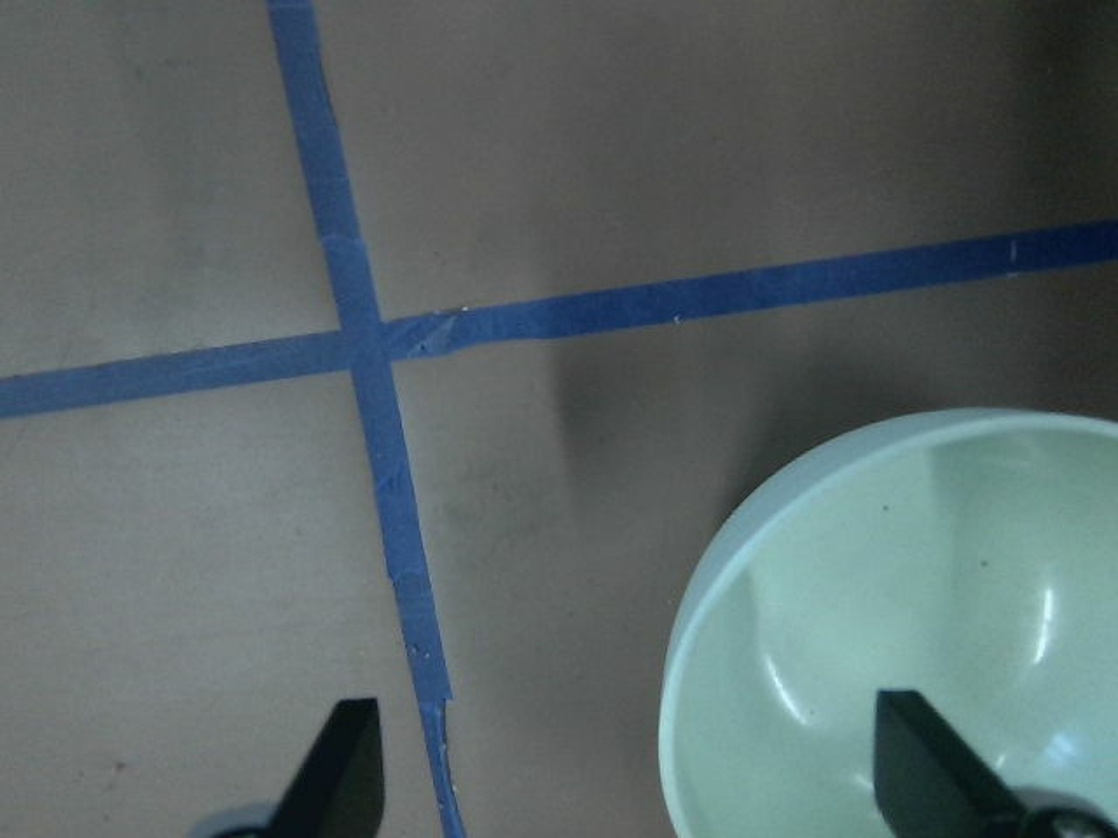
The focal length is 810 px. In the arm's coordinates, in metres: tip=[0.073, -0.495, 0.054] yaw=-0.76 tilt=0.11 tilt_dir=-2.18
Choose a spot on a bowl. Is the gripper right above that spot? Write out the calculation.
Bowl: at (876, 613)
Going straight down, the gripper lands at: (603, 588)
Offset right in the image ~ 0.072 m
Offset up in the image ~ -0.007 m
Image right, in the arm's axes = (cos(yaw), sin(yaw)) = (cos(-0.76), sin(-0.76)) = (0.725, -0.689)
Image up, in the arm's axes = (-sin(yaw), cos(yaw)) = (0.689, 0.725)
Move = offset right * image right + offset up * image up = 0.072 * (0.725, -0.689) + (-0.007) * (0.689, 0.725) = (0.047, -0.055) m
Target = tip + move = (0.073, -0.495) + (0.047, -0.055) = (0.120, -0.550) m
Length of the move = sqrt(0.047**2 + (-0.055)**2) = 0.072 m
Lined up (within 0.02 m)? 0.072 >= 0.02, so no
